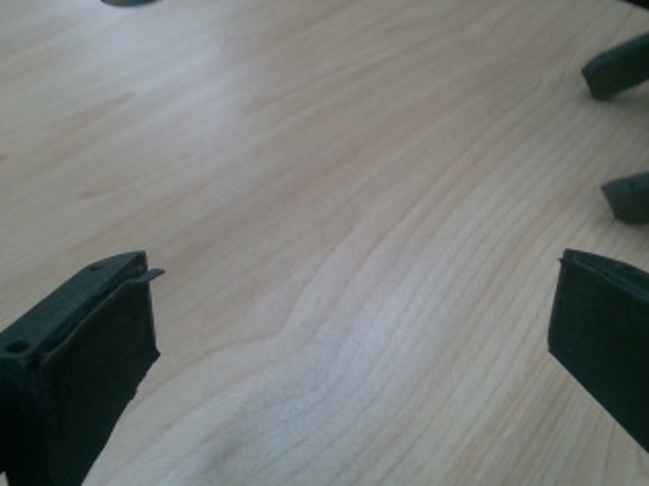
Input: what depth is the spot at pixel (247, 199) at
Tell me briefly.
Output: Approximately 20.2 centimeters.
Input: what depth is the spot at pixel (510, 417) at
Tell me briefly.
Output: Approximately 15.3 centimeters.
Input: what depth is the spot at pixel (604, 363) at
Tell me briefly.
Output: Approximately 8.1 centimeters.
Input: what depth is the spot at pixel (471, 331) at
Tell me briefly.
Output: Approximately 17.0 centimeters.
